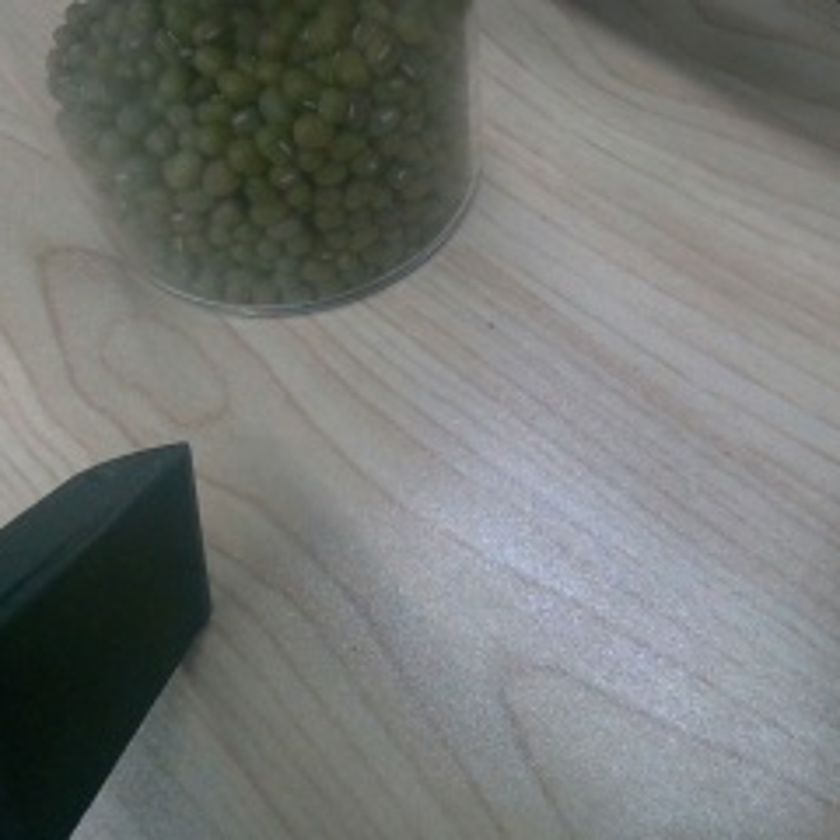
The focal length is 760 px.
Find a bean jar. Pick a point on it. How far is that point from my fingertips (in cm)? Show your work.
Where the fingertips would meet: at (561, 479), depth ~ 11.2 cm
Bean jar: at (264, 120), depth ~ 9.0 cm
Forward = object depth - fingertip depth = 9.0 - 11.2 = -2.2 cm
Right of the fingertips ~ -3.7 cm
Down from the fingertips ~ -4.4 cm
Straight-line distance = sqrt(forward**2 + right**2 + down**2) = sqrt((-2.2)**2 + (-3.7)**2 + (-4.4)**2) = 6.2 cm
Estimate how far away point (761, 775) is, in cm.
8.5
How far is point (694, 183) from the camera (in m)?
0.126
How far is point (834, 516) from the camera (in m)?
0.099
